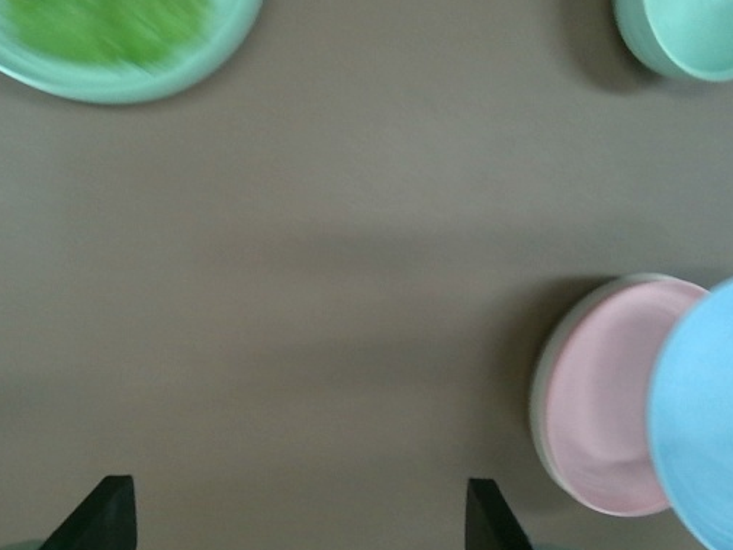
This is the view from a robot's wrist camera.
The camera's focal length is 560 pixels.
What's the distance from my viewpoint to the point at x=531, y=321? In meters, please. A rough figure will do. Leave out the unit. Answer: 0.45
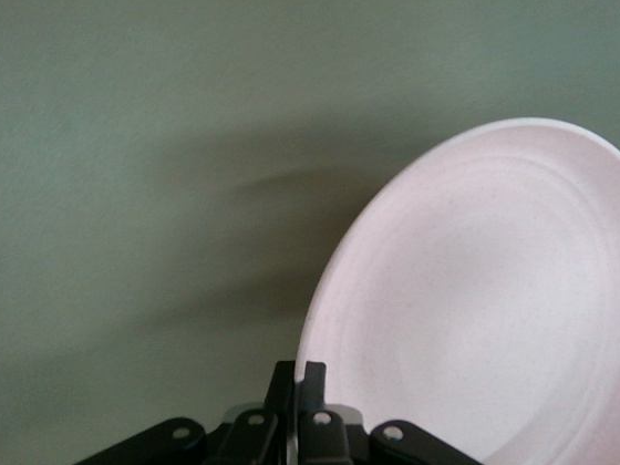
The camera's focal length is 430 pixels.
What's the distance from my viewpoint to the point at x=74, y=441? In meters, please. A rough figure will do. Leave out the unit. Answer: 0.24
